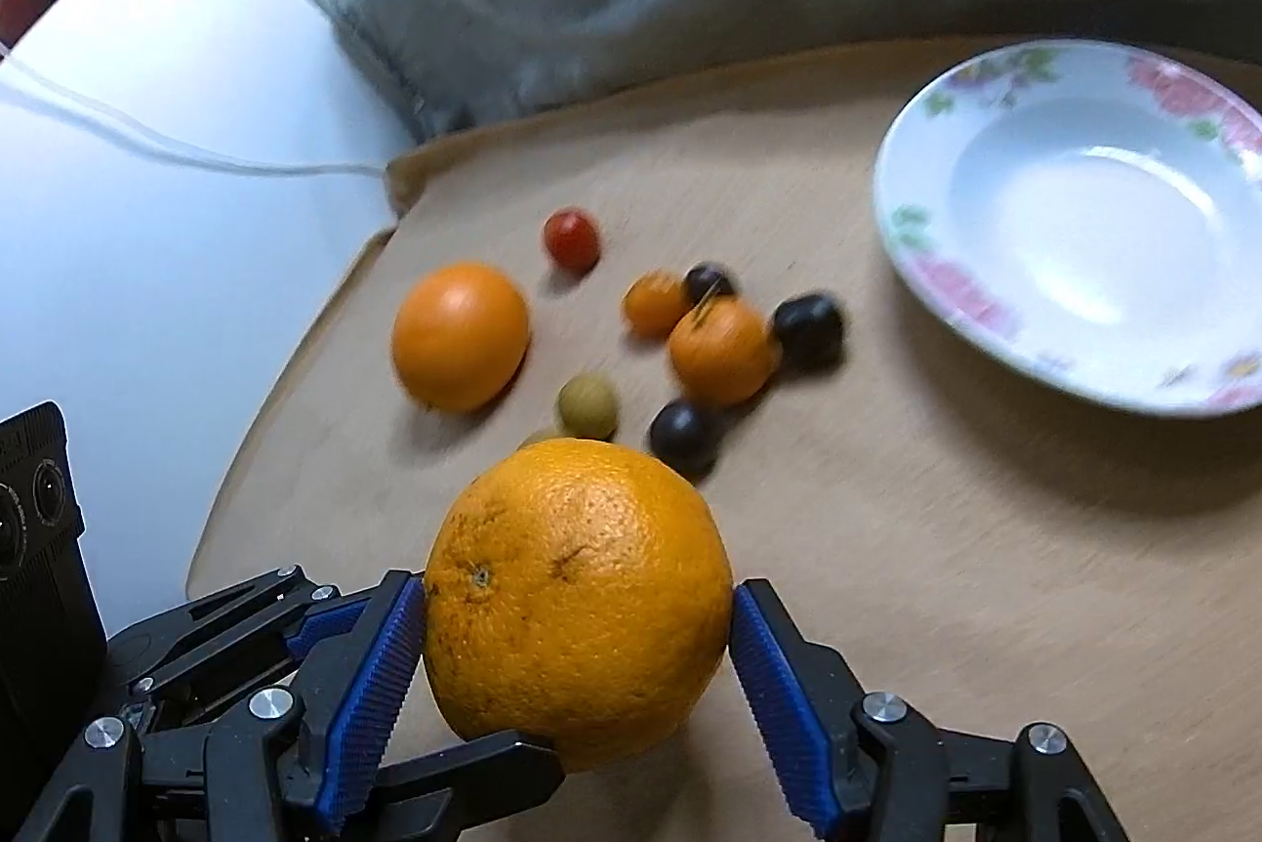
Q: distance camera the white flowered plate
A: ~6.1 inches
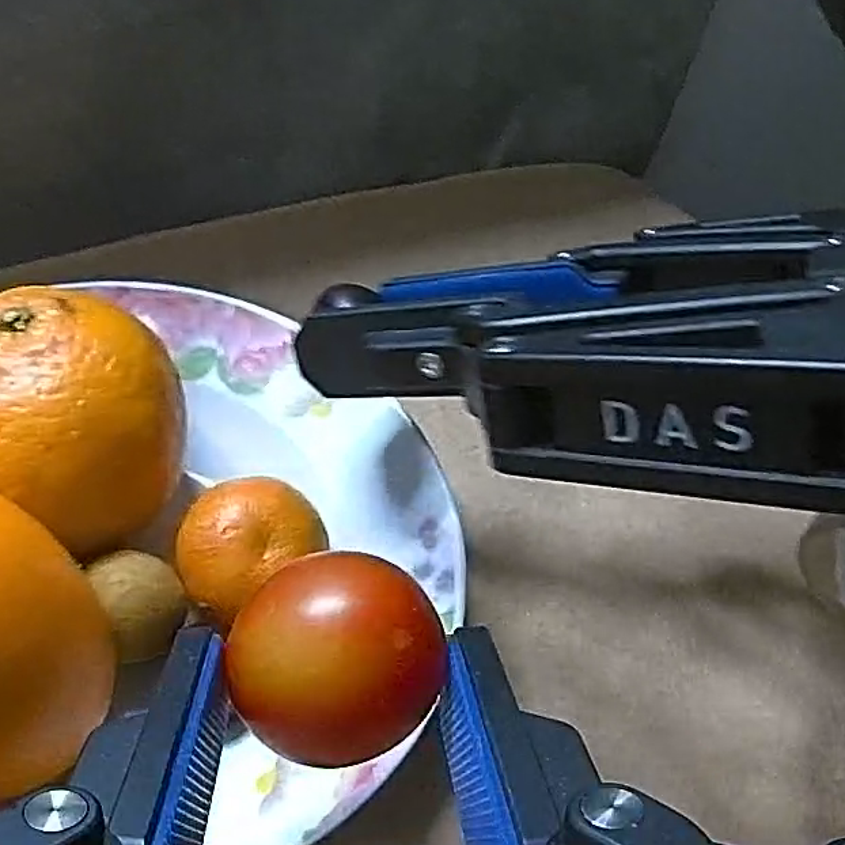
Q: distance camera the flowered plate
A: ~8.6 inches
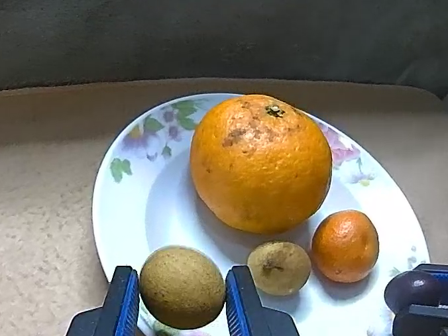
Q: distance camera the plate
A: ~7.6 inches
